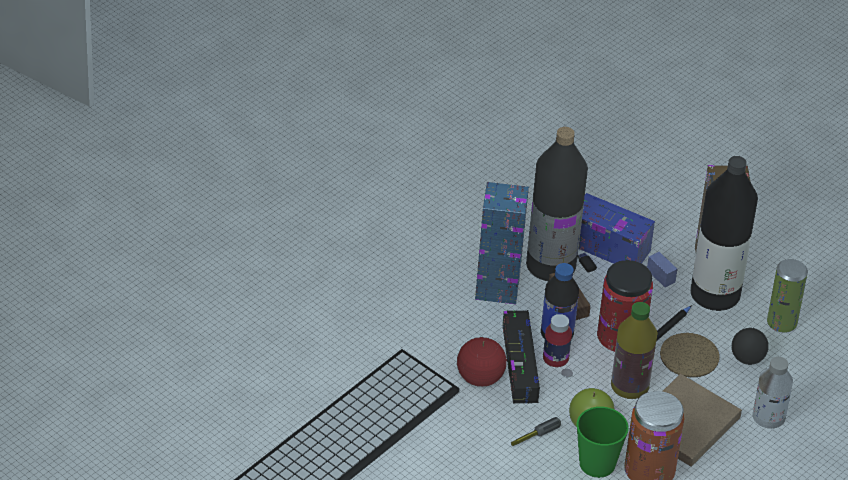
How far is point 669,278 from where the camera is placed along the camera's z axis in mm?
5044

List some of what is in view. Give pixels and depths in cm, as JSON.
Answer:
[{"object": "bottle", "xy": [557, 341], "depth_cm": 486.3}]

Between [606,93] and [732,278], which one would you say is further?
[606,93]

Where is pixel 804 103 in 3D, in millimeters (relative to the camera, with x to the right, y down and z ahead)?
(710, -255, 5418)

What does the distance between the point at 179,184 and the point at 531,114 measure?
0.67 meters

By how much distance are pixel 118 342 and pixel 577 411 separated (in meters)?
0.79

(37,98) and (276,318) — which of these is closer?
(276,318)

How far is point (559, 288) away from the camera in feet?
15.96

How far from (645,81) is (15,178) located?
1188 millimetres

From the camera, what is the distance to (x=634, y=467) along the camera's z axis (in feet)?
15.42

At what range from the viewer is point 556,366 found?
4905 mm

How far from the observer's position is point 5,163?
519.9 centimetres

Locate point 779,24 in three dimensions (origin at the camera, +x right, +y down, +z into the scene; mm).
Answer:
(683, -414, 5578)

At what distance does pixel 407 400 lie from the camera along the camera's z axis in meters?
4.82

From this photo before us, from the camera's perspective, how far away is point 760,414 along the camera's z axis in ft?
15.80

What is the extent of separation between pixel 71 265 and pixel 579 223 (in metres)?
0.88

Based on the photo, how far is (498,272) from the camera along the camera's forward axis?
16.266 ft
